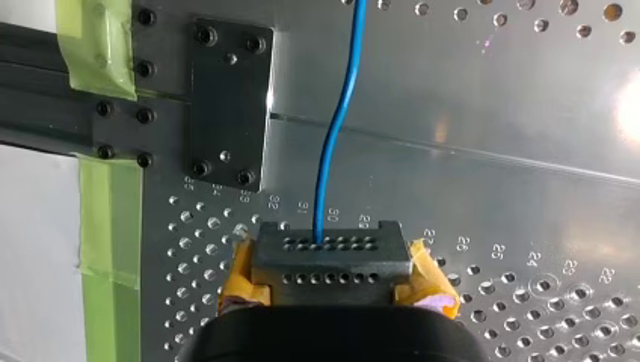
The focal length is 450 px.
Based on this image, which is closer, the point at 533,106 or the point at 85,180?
the point at 533,106

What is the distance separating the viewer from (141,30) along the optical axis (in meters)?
0.280

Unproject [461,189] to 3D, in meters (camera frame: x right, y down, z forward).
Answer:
(0.080, -0.003, 0.263)

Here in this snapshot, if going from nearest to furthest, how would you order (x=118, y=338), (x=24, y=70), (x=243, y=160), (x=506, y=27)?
1. (x=506, y=27)
2. (x=243, y=160)
3. (x=24, y=70)
4. (x=118, y=338)

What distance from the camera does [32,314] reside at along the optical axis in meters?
0.378

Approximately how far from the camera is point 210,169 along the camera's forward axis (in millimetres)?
291

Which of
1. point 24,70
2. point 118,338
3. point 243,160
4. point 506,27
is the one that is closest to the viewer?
point 506,27

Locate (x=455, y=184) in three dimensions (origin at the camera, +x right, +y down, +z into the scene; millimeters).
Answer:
(77, -5, 263)

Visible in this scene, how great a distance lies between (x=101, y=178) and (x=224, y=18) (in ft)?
0.472

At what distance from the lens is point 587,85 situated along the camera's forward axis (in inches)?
9.12

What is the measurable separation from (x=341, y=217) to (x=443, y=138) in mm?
78

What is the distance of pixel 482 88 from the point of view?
0.801 feet

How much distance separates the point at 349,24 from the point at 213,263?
18.2 centimetres

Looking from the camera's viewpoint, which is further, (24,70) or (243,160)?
(24,70)

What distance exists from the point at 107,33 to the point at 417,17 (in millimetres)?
187

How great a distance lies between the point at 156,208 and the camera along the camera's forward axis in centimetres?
31.7

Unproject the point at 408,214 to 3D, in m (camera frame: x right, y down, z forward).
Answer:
(0.052, 0.013, 0.275)

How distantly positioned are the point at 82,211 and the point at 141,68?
119 mm

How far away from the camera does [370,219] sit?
28.1cm

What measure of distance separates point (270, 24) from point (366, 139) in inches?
3.35

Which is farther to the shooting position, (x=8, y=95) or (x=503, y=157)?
(x=8, y=95)

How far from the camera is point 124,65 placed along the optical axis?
0.944 ft

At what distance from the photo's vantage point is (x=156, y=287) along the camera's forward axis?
13.27 inches
